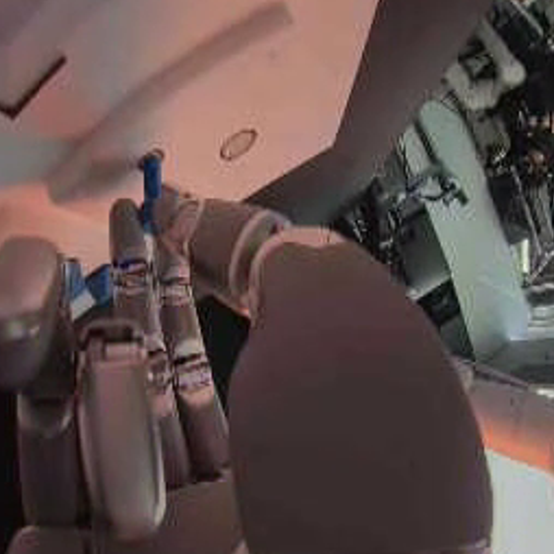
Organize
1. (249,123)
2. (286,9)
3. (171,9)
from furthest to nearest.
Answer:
1. (249,123)
2. (286,9)
3. (171,9)

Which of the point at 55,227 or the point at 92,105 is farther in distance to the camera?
the point at 55,227

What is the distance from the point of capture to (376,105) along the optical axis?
0.762 feet

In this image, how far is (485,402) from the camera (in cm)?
39.7

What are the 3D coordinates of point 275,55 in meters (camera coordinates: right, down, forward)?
(0.001, -0.075, 0.112)

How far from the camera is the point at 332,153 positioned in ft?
0.927

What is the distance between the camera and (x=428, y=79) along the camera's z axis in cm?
23.4

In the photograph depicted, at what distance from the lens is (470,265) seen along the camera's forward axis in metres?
2.561

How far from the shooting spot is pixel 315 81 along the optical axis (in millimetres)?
147

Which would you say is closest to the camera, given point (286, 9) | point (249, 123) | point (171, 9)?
point (171, 9)

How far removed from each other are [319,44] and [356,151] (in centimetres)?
21.6

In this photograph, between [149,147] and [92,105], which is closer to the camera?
[92,105]

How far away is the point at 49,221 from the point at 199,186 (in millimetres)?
90

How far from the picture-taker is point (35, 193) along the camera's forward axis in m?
0.091

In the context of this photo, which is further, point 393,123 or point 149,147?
point 393,123

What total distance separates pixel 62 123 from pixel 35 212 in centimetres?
4.4

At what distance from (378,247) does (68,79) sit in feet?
1.998

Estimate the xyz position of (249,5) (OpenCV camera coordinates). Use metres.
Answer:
(-0.007, -0.073, 0.083)

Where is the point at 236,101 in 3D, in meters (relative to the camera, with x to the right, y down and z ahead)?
(-0.017, -0.064, 0.124)

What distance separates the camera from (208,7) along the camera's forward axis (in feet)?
0.247

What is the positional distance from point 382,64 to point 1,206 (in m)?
0.221

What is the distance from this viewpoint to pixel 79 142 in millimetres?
88

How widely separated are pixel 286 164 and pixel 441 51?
15.1cm
